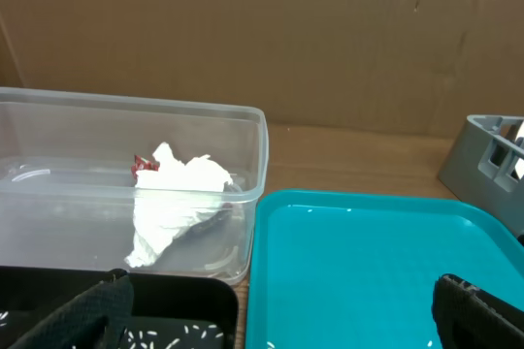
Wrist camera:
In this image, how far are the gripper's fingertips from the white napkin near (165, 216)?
22.5 centimeters
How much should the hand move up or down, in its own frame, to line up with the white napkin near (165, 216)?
9.0 centimeters down
